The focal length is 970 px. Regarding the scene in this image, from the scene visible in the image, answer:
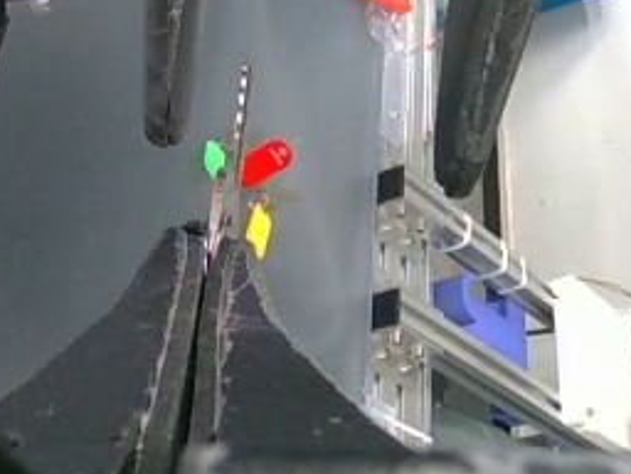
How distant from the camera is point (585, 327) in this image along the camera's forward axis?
0.98 meters

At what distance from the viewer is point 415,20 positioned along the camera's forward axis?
975 millimetres

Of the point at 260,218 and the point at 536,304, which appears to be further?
the point at 536,304

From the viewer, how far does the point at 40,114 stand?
0.57m

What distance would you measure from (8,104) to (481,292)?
52.3 cm

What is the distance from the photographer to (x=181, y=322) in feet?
0.35

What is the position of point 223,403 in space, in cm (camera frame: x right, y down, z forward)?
(-0.8, 1.4, 8.4)

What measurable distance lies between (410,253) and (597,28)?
2107mm

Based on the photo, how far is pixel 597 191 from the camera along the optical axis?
2.55 meters

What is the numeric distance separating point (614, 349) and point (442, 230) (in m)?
0.22

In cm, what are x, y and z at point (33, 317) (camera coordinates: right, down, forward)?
(-15.7, 4.4, 53.6)

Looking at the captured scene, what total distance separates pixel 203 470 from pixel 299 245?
0.70m

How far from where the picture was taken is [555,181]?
265.4cm

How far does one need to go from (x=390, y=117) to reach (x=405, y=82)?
5.4 cm

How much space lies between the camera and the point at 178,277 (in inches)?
4.74

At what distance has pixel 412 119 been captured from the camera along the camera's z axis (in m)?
0.91

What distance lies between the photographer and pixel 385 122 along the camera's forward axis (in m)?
0.89

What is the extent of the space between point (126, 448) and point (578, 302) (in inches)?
37.79

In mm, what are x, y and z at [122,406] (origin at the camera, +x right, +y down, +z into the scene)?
(-17, 14, 84)
